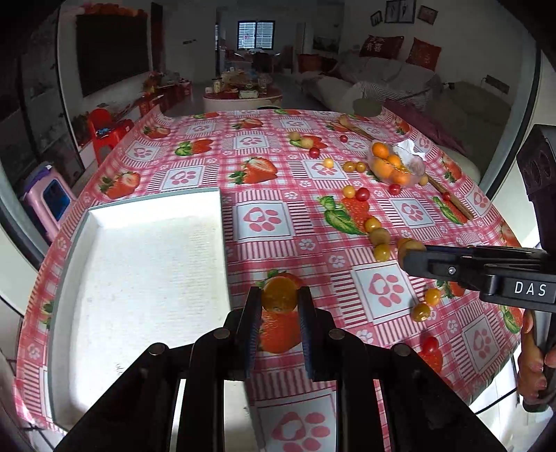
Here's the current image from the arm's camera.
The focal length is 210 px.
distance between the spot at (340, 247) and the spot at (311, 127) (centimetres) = 40.3
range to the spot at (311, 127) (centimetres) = 51.7
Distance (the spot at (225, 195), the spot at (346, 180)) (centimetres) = 20.8
